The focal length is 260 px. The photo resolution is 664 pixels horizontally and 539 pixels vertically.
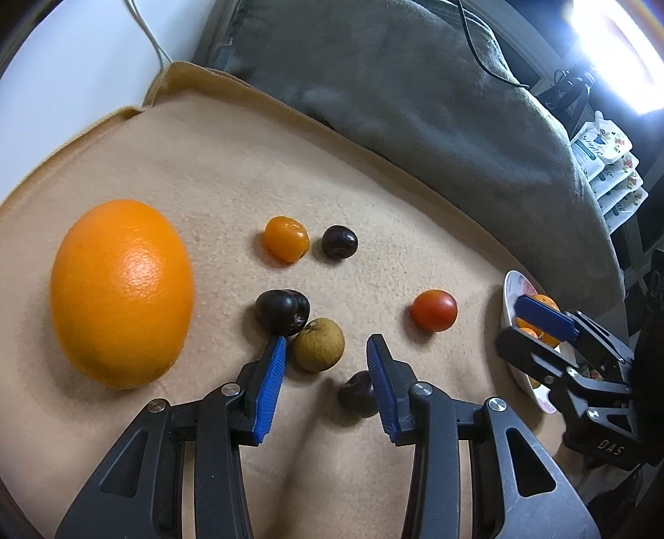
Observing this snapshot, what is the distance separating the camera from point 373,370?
0.330 ft

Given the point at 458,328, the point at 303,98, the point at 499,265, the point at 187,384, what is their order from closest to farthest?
1. the point at 187,384
2. the point at 458,328
3. the point at 303,98
4. the point at 499,265

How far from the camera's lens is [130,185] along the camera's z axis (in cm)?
12.2

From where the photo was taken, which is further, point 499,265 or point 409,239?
point 499,265

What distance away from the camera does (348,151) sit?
9.23 inches

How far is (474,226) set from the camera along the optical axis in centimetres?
26.7

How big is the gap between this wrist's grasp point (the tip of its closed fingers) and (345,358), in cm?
1.7

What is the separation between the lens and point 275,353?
101mm

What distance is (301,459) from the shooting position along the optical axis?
0.10 metres

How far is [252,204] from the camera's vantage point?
15.9cm

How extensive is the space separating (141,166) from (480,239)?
34.9cm

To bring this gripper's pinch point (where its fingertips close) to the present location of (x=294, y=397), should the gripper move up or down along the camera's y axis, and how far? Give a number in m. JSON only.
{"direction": "down", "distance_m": 0.025}

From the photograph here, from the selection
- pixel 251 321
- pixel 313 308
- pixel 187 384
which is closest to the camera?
pixel 187 384

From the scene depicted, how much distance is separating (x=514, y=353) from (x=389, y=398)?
8.6 cm

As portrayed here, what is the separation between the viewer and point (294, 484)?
0.286 ft

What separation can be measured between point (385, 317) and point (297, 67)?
250mm

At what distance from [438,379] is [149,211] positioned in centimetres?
19.1

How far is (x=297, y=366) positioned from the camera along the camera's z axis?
12.2cm

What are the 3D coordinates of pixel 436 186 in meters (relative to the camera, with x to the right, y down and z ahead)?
(0.119, -0.096, 0.248)

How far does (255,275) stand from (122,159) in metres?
0.14

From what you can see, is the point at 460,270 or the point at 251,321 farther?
the point at 460,270

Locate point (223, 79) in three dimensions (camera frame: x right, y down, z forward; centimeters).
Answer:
(-10.0, -18.8, 17.7)

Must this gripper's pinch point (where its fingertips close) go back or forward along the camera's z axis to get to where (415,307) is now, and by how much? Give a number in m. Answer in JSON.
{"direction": "forward", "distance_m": 0.038}

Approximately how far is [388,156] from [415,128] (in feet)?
0.14

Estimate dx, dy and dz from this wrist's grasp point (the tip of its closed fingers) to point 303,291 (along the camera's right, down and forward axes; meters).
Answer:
(-0.014, -0.025, 0.015)

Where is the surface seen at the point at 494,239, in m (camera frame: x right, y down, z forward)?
(0.214, -0.045, 0.275)

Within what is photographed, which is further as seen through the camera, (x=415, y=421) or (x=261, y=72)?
(x=261, y=72)
